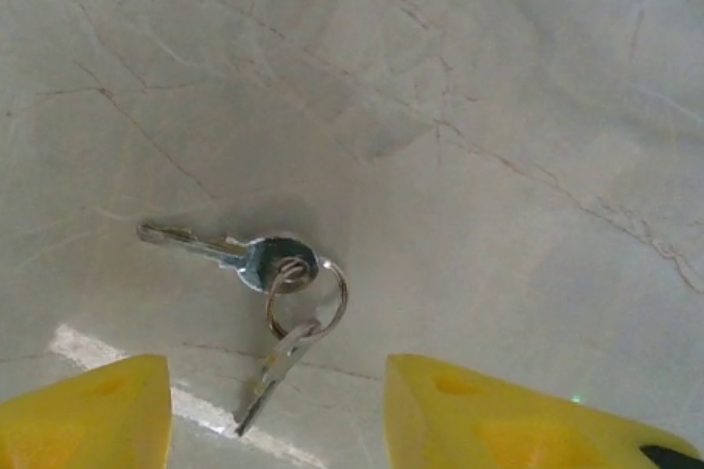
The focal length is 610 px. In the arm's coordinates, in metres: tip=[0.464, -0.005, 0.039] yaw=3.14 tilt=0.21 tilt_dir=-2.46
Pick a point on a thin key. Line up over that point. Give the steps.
Thin key: at (292, 347)
Going straight down, the gripper lands at: (261, 322)
Offset right in the picture ≈ 0.006 m
Offset up in the picture ≈ -0.007 m
Picture right, in the arm's axes = (cos(yaw), sin(yaw)) = (cos(3.14), sin(3.14)) = (-1.000, 0.002)
Picture up, in the arm's axes = (-sin(yaw), cos(yaw)) = (-0.002, -1.000)
Move = offset right × picture right + offset up × picture up = 0.006 × (-1.000, 0.002) + (-0.007) × (-0.002, -1.000) = (-0.006, 0.007) m
Goal = tip + move = (0.464, -0.005) + (-0.006, 0.007) = (0.458, 0.002) m
Length of the move = √((-0.006)² + 0.007²) = 0.009 m
Lined up before the move (within 0.02 m)? 0.009 < 0.02, so yes
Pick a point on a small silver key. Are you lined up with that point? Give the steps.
Small silver key: at (258, 261)
Going straight down, the gripper lands at: (261, 322)
Offset right in the picture ≈ 0.000 m
Offset up in the picture ≈ 0.012 m
Picture right, in the arm's axes = (cos(yaw), sin(yaw)) = (cos(3.14), sin(3.14)) = (-1.000, 0.002)
Picture up, in the arm's axes = (-sin(yaw), cos(yaw)) = (-0.002, -1.000)
Move = offset right × picture right + offset up × picture up = 0.000 × (-1.000, 0.002) + 0.012 × (-0.002, -1.000) = (0.000, -0.012) m
Goal = tip + move = (0.464, -0.005) + (0.000, -0.012) = (0.464, -0.017) m
Length of the move = √(0.000² + (-0.012)²) = 0.012 m
Lined up (within 0.02 m)? 0.012 < 0.02, so yes
